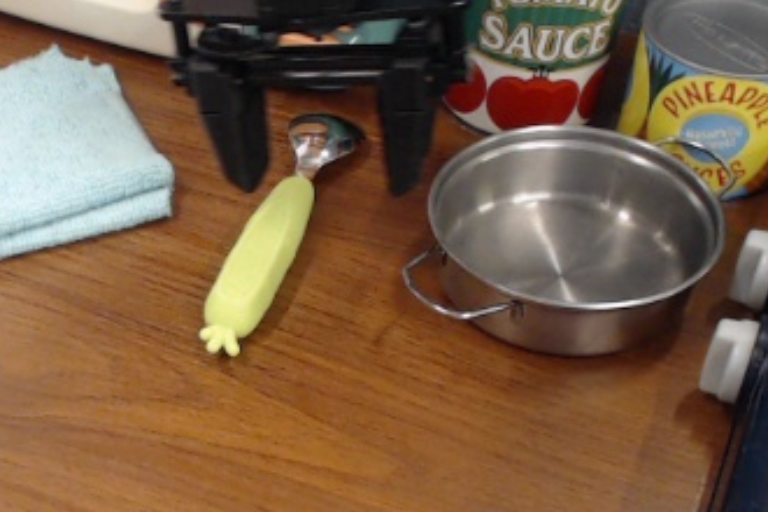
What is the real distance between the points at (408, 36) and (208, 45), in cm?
6.7
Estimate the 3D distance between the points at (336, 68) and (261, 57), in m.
0.026
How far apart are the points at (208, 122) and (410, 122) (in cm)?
7.0
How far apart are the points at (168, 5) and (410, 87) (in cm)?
8.7
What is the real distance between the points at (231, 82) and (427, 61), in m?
0.066
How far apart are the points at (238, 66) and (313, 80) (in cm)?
2.6
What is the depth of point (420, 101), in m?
0.452
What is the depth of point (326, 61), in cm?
46.4
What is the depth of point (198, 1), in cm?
47.1
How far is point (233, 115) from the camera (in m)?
0.477
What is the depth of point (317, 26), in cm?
44.8
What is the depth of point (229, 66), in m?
0.470
